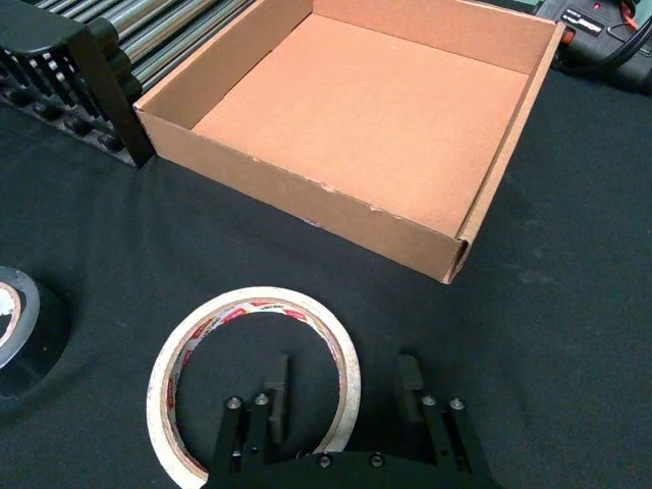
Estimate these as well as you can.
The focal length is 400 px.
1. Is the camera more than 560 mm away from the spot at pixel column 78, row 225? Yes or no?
no
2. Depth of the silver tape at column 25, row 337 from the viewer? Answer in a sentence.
The silver tape at column 25, row 337 sits 171 mm from the camera.
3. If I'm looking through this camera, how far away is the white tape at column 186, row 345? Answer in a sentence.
Measured from the camera, the white tape at column 186, row 345 is 185 mm away.
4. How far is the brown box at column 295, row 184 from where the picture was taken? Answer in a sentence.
In camera coordinates, the brown box at column 295, row 184 has a depth of 202 mm.
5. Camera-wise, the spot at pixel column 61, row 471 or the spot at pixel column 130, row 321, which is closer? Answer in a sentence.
For the spot at pixel column 61, row 471 versus the spot at pixel column 130, row 321, closer to the camera is the spot at pixel column 61, row 471.
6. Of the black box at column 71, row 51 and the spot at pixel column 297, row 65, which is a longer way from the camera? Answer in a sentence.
Of the black box at column 71, row 51 and the spot at pixel column 297, row 65, the camera is farther from the spot at pixel column 297, row 65.
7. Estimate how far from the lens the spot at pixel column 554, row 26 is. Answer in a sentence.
Relative to the camera, the spot at pixel column 554, row 26 sits at a depth of 263 mm.
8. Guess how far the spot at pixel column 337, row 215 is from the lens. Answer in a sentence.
Measured from the camera, the spot at pixel column 337, row 215 is 205 mm away.
